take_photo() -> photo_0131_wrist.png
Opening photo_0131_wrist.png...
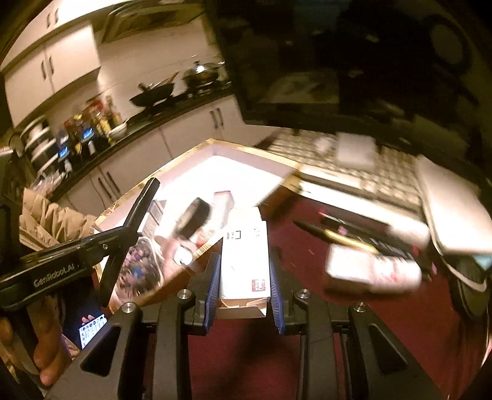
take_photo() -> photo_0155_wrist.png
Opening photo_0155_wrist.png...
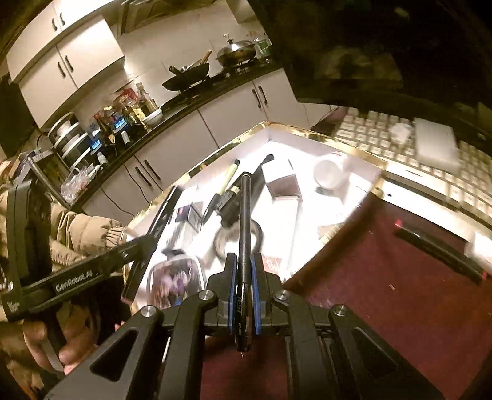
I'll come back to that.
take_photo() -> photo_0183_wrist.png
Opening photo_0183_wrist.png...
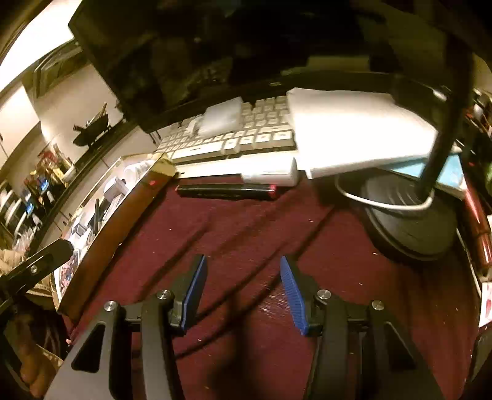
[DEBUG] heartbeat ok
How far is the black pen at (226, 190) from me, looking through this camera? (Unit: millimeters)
213 mm
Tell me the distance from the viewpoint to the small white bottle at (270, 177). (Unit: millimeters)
189 mm
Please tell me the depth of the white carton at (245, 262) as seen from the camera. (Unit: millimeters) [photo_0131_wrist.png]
109 mm
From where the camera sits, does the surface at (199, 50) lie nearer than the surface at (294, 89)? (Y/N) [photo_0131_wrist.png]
N
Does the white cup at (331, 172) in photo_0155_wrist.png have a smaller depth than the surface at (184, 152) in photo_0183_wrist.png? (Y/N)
Y
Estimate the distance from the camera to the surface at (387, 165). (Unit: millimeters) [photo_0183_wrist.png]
126 mm
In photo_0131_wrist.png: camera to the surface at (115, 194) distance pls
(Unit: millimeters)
804 mm
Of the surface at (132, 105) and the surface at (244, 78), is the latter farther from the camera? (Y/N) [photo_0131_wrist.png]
N
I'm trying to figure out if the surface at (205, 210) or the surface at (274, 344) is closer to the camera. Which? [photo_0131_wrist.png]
the surface at (274, 344)
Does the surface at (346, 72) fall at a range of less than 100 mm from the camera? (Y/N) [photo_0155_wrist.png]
N
